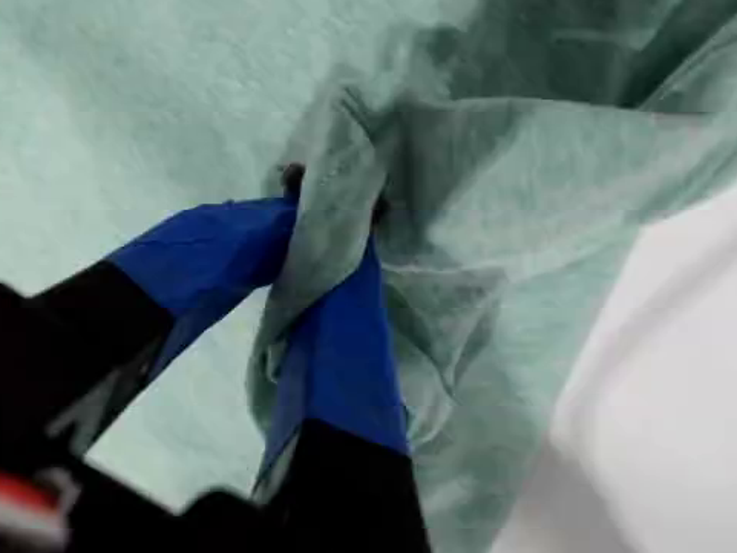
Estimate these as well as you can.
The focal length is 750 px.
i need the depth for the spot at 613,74 About 16.1 centimeters from the camera.
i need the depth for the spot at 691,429 About 18.7 centimeters from the camera.
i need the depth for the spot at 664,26 About 15.6 centimeters from the camera.
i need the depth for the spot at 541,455 About 20.0 centimeters from the camera.
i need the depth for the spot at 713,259 About 17.6 centimeters from the camera.
